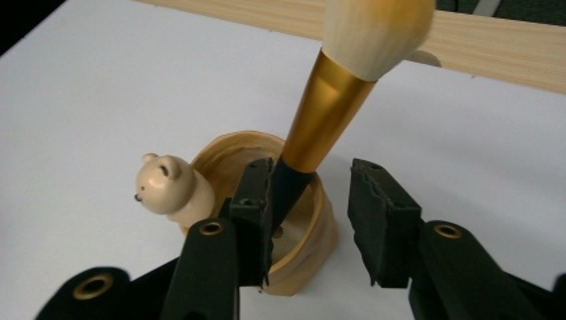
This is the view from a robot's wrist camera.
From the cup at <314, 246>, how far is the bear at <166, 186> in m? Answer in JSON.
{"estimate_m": 0.072}
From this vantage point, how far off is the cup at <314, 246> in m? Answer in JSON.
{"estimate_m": 0.136}
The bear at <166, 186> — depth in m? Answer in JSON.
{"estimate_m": 0.122}
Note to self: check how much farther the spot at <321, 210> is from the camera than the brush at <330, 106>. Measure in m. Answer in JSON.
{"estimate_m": 0.024}
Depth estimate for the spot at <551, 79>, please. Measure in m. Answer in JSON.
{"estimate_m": 0.239}
